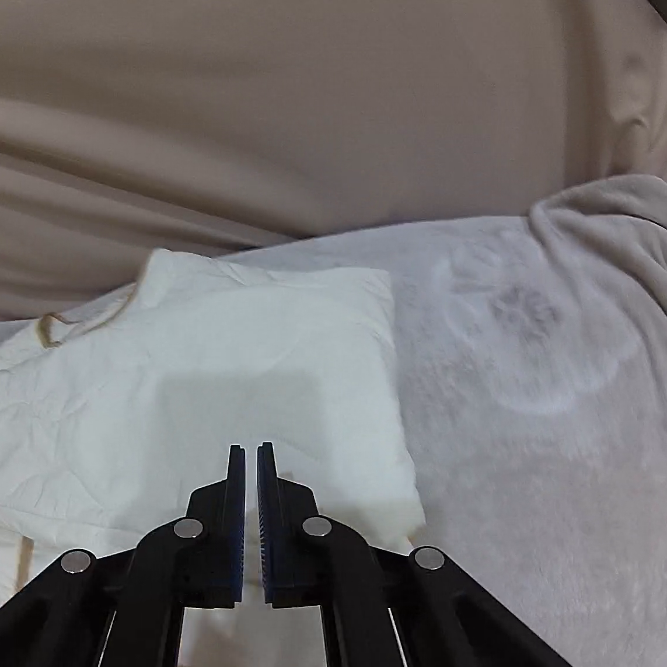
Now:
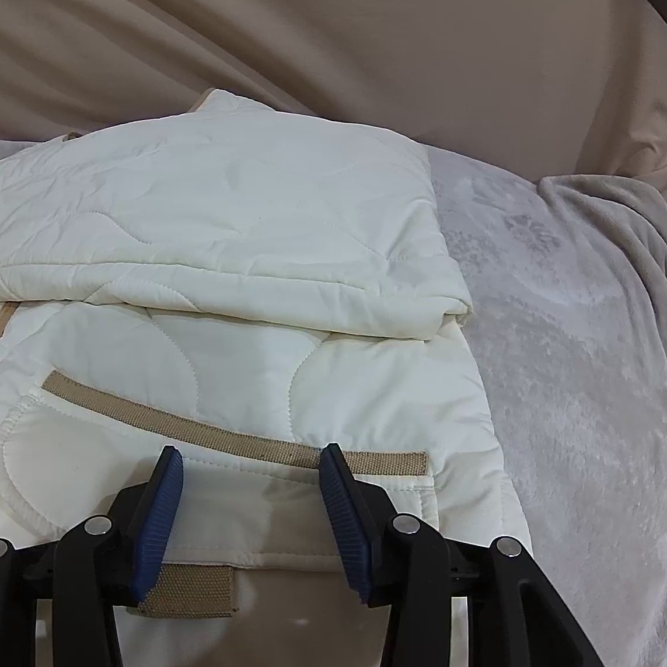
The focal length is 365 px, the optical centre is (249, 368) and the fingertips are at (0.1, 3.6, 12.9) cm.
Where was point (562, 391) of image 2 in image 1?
[547, 547]
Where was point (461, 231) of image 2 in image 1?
[435, 363]
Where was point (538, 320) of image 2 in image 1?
[528, 458]
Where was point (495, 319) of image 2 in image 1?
[467, 490]
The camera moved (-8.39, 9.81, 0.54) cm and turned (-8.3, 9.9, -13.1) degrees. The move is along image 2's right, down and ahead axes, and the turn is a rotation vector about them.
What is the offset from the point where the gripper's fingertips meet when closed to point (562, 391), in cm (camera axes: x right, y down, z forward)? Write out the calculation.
In image 1: (547, 547)
Lens distortion: too large to triangulate
Depth ~ 16.9 cm
Right of the camera ~ 20.1 cm
Down from the camera ~ 1.5 cm
Offset = (right, down, depth) - fingertips = (20.1, 1.5, 16.9) - (0.1, 3.6, 12.9) = (20.0, -2.1, 4.0) cm
Would the fingertips close on that exact spot? no
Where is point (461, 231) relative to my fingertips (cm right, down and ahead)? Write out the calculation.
In image 1: (435, 363)
Lens distortion: too large to triangulate
Depth ~ 25.3 cm
Right of the camera ~ 17.9 cm
Down from the camera ~ -11.5 cm
Offset = (right, down, depth) - fingertips = (17.9, -11.5, 25.3) - (0.1, 3.6, 12.9) = (17.8, -15.1, 12.4) cm
Would the fingertips close on that exact spot? no
